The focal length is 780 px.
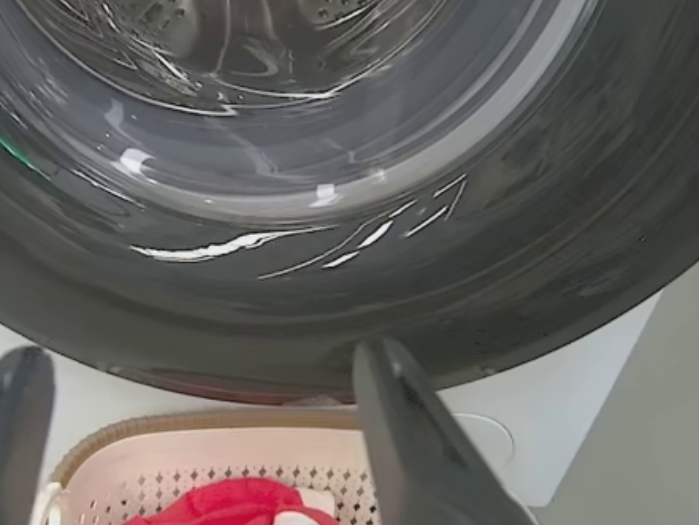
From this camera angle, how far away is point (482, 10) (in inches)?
16.81

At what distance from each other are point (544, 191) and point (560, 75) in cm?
6.3

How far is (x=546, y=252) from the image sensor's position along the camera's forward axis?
453mm

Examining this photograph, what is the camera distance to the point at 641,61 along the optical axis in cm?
41.5

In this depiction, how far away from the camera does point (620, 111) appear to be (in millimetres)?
427

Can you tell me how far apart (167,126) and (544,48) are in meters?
0.211

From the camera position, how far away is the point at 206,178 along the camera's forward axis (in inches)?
18.03

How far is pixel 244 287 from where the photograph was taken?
0.458 m

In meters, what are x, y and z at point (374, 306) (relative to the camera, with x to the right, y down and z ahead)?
(0.014, 0.026, 0.462)

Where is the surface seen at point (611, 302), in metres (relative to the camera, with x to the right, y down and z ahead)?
(0.143, 0.022, 0.451)

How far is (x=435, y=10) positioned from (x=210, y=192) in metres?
0.162

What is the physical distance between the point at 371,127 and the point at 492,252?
0.329 ft

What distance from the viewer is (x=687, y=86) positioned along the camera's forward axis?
411 millimetres

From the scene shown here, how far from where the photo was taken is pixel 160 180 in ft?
1.483

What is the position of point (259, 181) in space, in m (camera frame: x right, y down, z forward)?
(-0.055, -0.049, 0.463)

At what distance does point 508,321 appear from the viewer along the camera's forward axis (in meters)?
0.460
